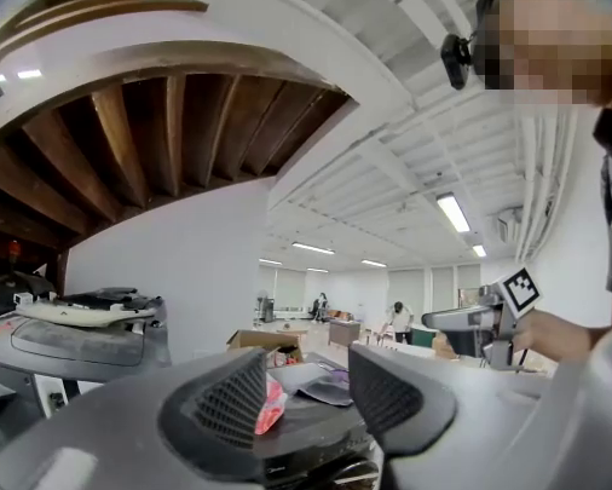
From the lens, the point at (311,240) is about 446.5 cm away.
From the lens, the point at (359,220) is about 318.0 cm away.
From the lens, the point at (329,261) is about 561.5 cm away.
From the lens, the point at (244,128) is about 106.5 cm away.
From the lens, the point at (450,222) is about 236.6 cm away.
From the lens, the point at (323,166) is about 158.9 cm away.
